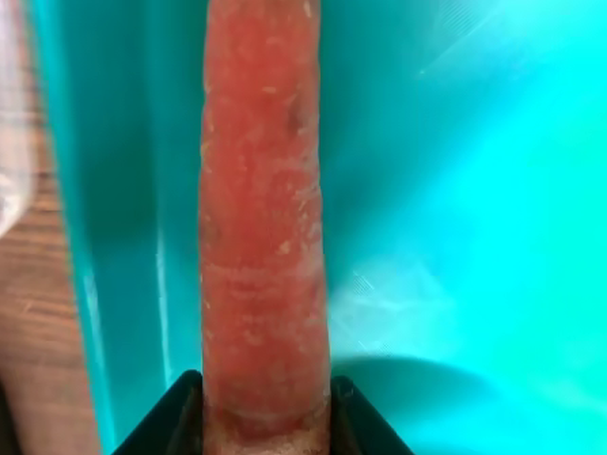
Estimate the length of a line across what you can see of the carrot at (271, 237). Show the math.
Physical span ≈ 2.2 cm
Edge pixels: (200, 239), (321, 236)
Span in the image = √((321 - 200)² + (239 - 236)²) = 121 px
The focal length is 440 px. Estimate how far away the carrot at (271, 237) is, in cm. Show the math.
Distance = focal length · physical span / span in the image = 440 · 2.2 / 121 = 8.0 cm
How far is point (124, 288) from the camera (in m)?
0.11
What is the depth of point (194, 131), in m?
0.10
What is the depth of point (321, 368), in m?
0.08
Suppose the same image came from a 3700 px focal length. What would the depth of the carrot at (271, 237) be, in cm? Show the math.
Distance = focal length · physical span / span in the image = 3700 · 2.2 / 121 = 67.3 cm
